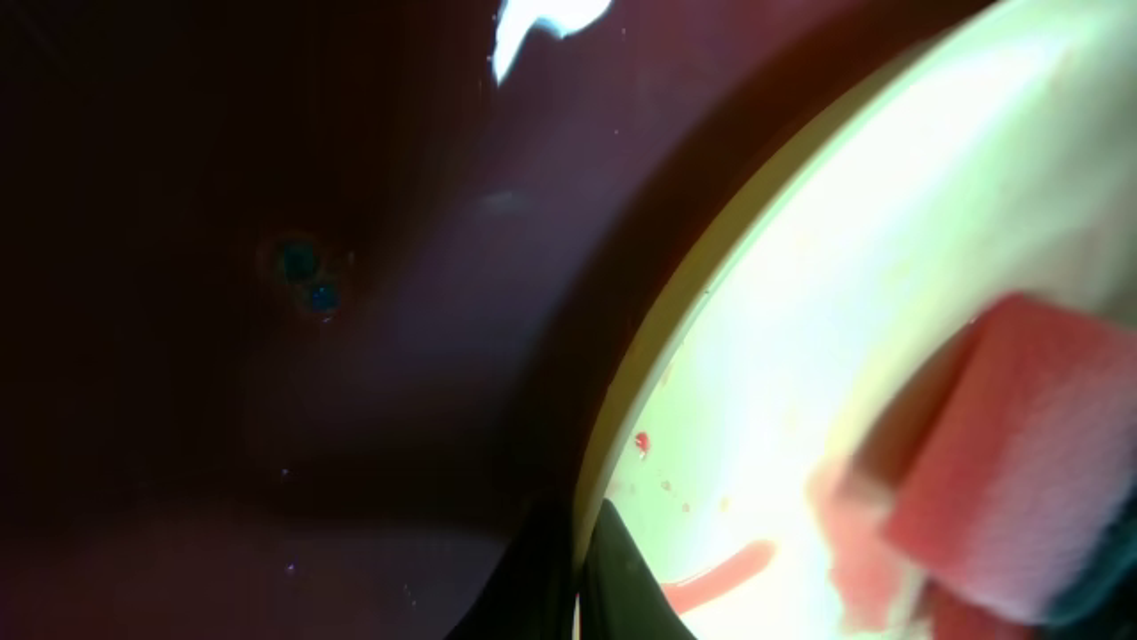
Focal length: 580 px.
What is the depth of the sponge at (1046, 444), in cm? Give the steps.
Actual size ≈ 5.7 cm
Edges: (976, 603), (1101, 322)
Size in pixels = √((1101 - 976)² + (603 - 322)²) = 308 px
Depth = focal length · actual size / size in pixels = 580 · 5.7 / 308 = 10.7 cm
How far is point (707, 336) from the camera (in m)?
0.093
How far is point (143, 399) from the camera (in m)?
0.073
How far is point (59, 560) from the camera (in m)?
0.078
